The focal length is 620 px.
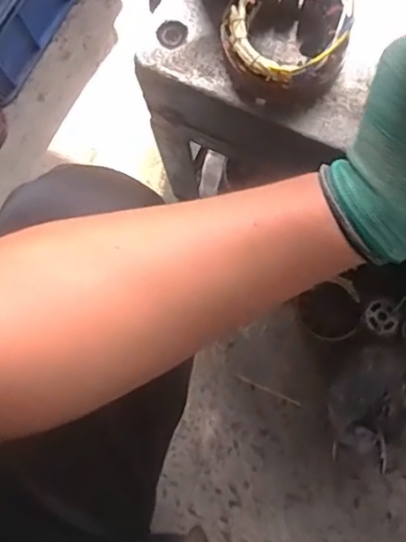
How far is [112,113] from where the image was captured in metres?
0.89

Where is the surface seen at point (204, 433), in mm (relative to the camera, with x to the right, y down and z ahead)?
(4, 206, 837)

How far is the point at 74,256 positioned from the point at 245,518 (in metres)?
0.61

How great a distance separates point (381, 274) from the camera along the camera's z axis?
822 millimetres

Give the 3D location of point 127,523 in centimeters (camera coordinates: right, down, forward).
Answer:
(-5.2, 17.6, 46.9)

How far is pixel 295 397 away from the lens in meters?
0.85

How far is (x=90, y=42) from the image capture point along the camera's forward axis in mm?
903

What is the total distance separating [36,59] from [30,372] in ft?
2.33

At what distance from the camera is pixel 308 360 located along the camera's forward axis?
0.85 meters

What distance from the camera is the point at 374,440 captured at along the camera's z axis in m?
0.78

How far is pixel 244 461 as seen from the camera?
0.83m

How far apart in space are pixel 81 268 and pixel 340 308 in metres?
0.56

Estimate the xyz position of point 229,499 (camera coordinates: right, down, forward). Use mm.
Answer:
(36, 285, 832)

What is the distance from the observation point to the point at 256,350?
0.85m

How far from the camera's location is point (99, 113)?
88.9cm

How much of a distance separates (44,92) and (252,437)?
22.18 inches
